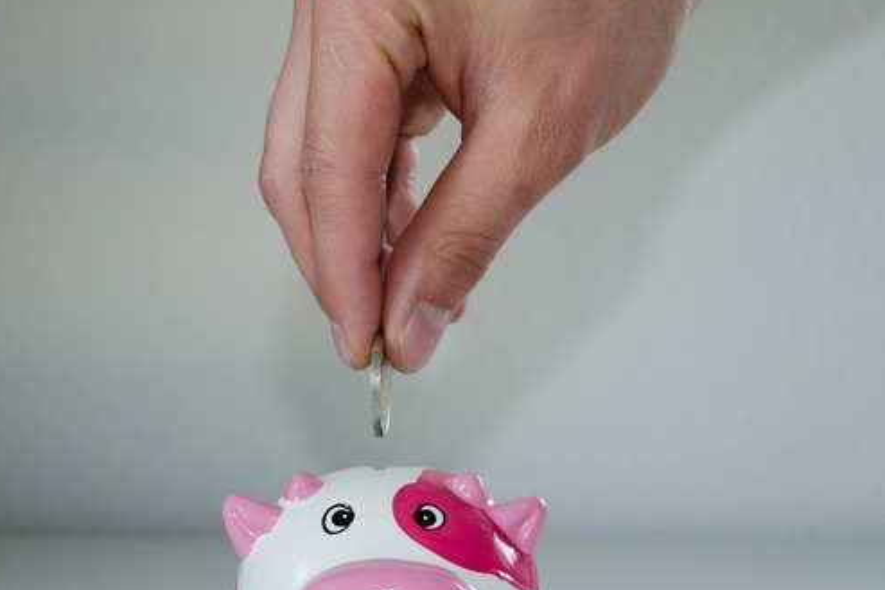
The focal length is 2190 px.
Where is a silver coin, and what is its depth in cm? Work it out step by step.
Position in the image: (379, 388)
Opposite edges: (377, 332), (381, 436)
Size in pixels = √((381 - 377)² + (436 - 332)²) = 104 px
Real size ≈ 2.6 cm
Distance = focal length × real size / size in pixels = 2190 × 2.6 / 104 = 54.8 cm
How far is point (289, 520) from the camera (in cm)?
51.0
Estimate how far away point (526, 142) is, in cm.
50.7
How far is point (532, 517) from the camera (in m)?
0.509
